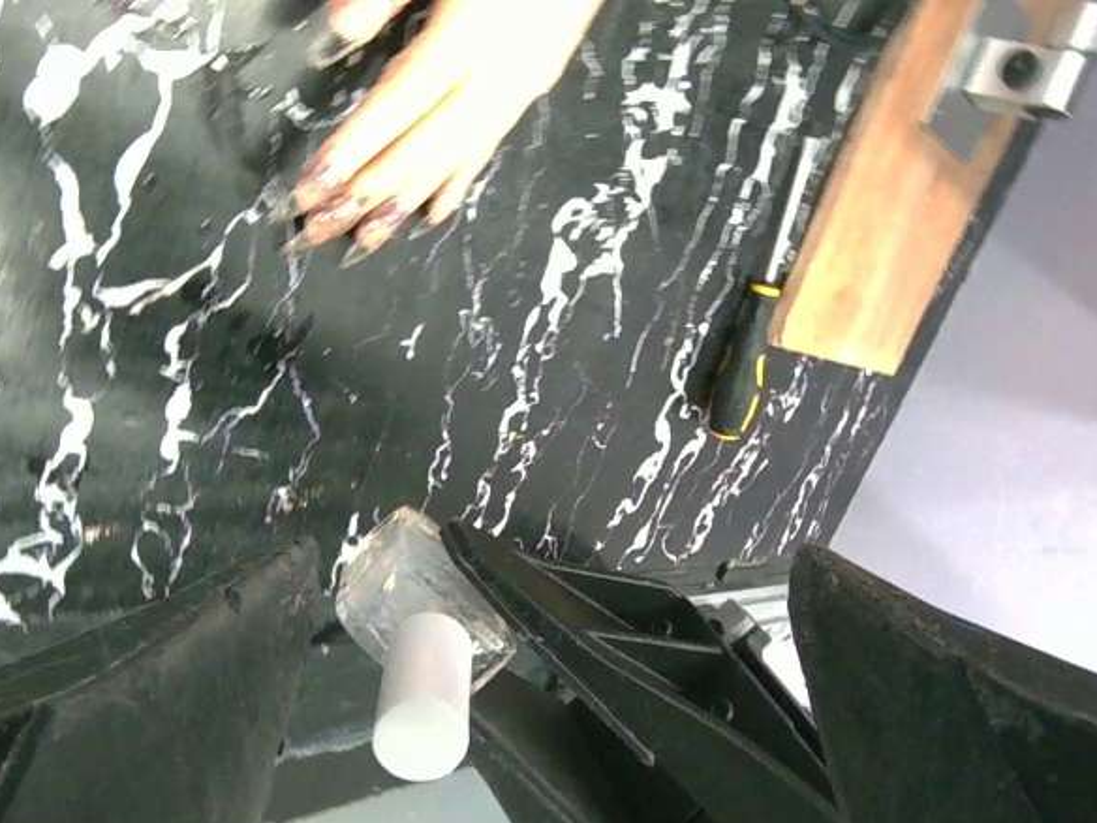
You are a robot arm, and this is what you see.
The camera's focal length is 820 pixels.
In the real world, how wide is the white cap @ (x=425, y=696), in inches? 0.6 inches
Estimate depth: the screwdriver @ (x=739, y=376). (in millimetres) 521 millimetres
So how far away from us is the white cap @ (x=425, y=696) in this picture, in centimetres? 12.7 centimetres
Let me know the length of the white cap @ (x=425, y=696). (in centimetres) 3.0 centimetres
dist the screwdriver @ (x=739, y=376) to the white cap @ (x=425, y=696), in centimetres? 42.5 centimetres
